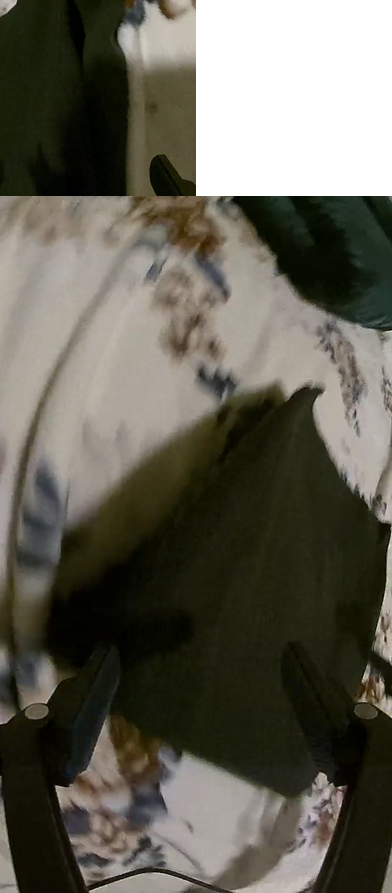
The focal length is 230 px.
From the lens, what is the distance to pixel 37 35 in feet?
0.658

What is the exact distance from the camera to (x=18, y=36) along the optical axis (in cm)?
21.3

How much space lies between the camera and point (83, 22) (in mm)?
181

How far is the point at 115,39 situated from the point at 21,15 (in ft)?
0.369

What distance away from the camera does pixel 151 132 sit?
0.158 meters

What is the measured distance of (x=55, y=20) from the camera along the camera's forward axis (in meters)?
0.191

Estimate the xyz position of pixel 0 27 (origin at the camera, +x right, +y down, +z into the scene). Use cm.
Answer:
(-11.1, -8.2, 23.3)

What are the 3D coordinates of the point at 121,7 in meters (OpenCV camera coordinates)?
(0.019, -0.069, 0.164)

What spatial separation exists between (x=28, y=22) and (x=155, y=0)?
12.6cm

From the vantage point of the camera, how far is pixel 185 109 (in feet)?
0.472

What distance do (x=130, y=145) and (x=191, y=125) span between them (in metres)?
0.049

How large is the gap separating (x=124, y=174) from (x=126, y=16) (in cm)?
12.1

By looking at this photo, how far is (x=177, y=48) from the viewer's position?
0.144 meters

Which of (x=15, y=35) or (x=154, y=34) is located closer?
(x=154, y=34)

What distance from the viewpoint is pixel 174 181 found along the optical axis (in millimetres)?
97

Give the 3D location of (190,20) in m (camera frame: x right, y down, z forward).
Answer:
(0.063, -0.051, 0.137)

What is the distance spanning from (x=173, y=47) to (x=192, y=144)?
0.218 ft

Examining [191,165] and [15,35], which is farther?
[15,35]

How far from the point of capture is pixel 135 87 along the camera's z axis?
0.162 m

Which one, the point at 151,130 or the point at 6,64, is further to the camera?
the point at 6,64

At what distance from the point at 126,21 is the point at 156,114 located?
0.072m
